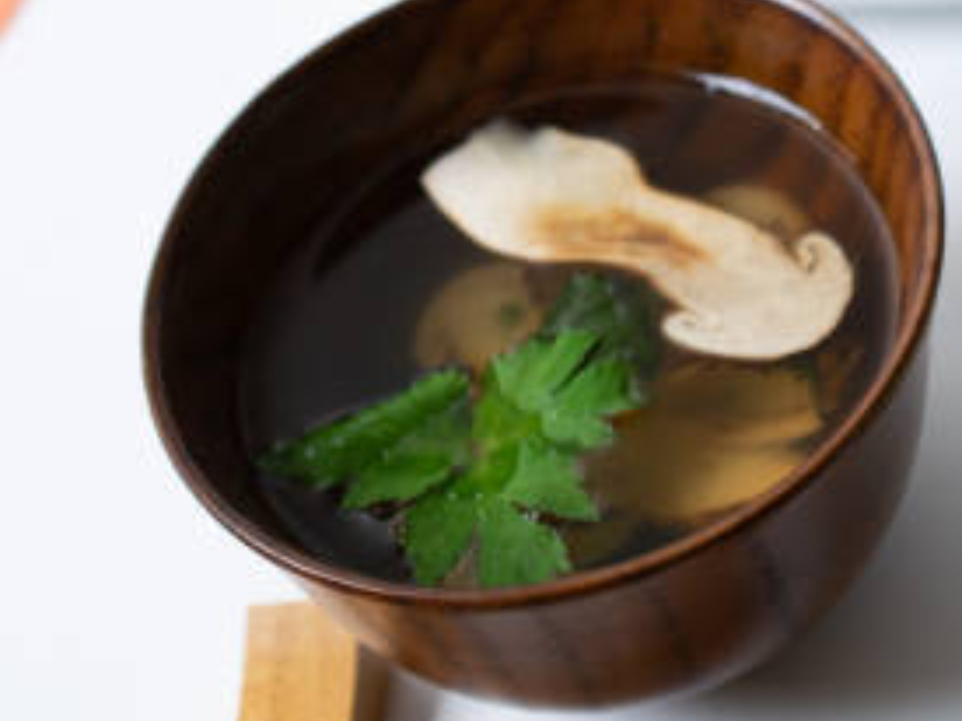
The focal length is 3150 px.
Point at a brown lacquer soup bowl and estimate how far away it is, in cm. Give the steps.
Position in the image: (418, 120)
Edge pixels: (313, 57), (823, 603)
Span in pixels = sqrt((823 - 313)^2 + (603 - 57)^2) = 747 px
Real span: about 10.9 cm
Depth = focal length * real span / span in pixels = 3150 * 10.9 / 747 = 46.0 cm
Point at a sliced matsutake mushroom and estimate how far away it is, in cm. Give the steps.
Position in the image: (645, 239)
Edge pixels: (442, 155), (837, 320)
Span in pixels = sqrt((837 - 442)^2 + (320 - 155)^2) = 428 px
Real span: about 6.5 cm
Depth = focal length * real span / span in pixels = 3150 * 6.5 / 428 = 47.8 cm
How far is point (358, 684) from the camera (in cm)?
45.7
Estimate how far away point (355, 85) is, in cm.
48.3
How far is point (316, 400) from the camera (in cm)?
45.9
